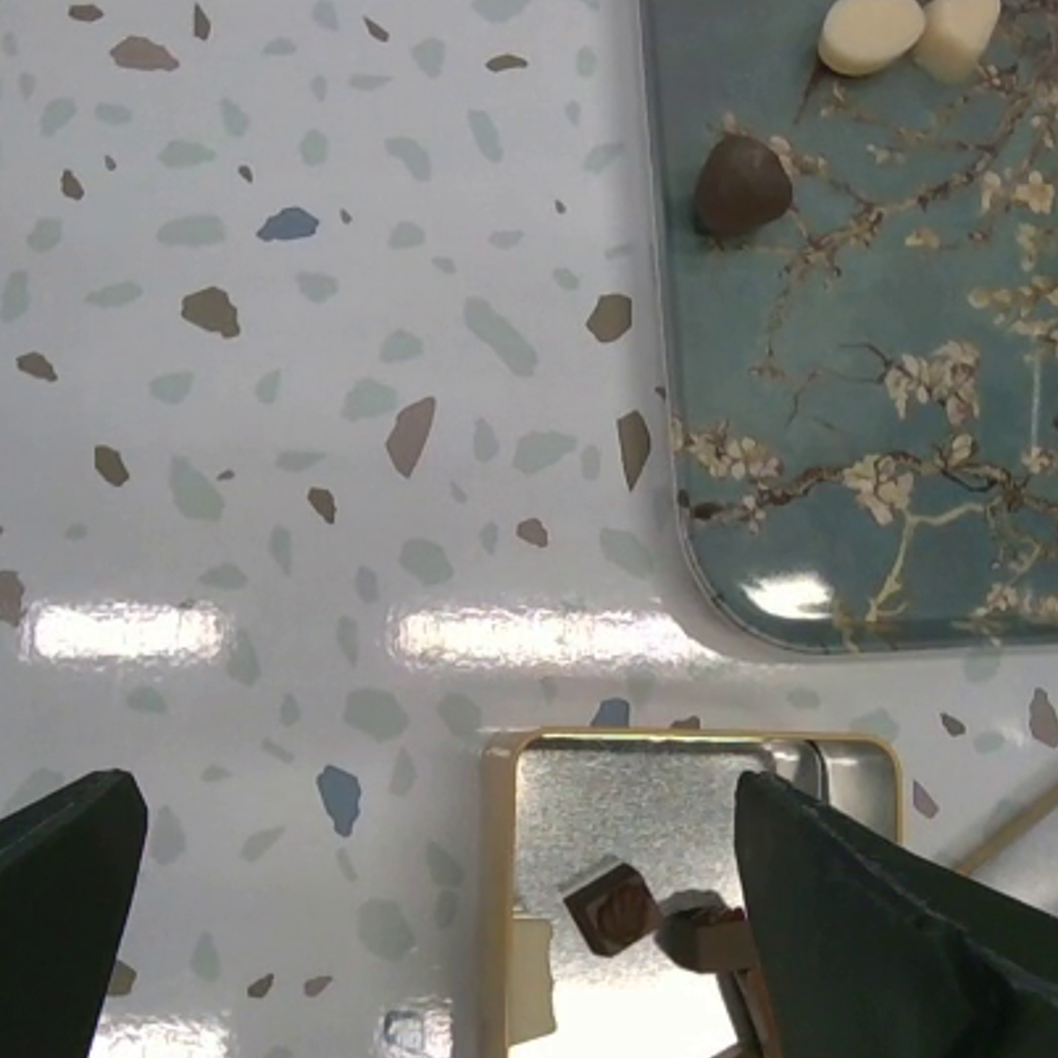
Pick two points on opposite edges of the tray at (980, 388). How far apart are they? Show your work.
Actual size ≈ 20.1 cm
Edges: (974, 86), (999, 638)
Size in pixels = √((999 − 974)² + (638 − 86)²) = 553 px
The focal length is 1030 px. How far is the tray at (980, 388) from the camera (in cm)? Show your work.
Distance from the camera = focal length × actual size / size in pixels = 1030 × 20.1 / 553 = 37.4 cm
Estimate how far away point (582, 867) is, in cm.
32.1
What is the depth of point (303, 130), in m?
0.33
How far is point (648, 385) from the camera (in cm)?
34.3
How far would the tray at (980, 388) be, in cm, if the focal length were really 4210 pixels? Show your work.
Distance from the camera = focal length × actual size / size in pixels = 4210 × 20.1 / 553 = 153.0 cm
